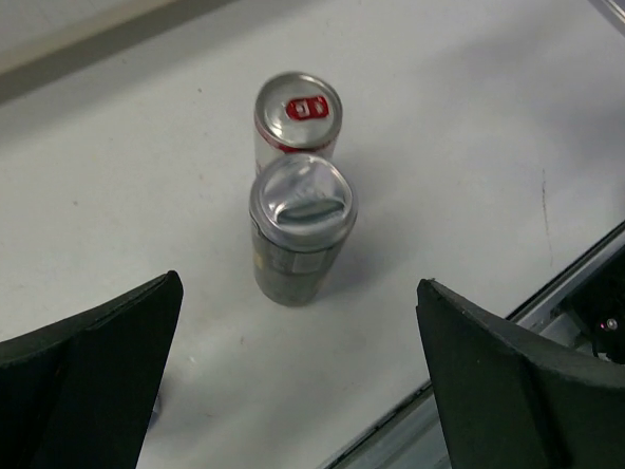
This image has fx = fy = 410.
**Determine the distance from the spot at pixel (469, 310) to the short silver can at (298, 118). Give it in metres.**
0.162 metres

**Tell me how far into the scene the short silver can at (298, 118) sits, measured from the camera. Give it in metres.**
0.237 metres

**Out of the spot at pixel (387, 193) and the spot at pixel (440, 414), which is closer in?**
The spot at pixel (440, 414)

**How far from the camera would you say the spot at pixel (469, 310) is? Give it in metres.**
0.109 metres

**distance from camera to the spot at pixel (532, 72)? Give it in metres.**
0.444 metres

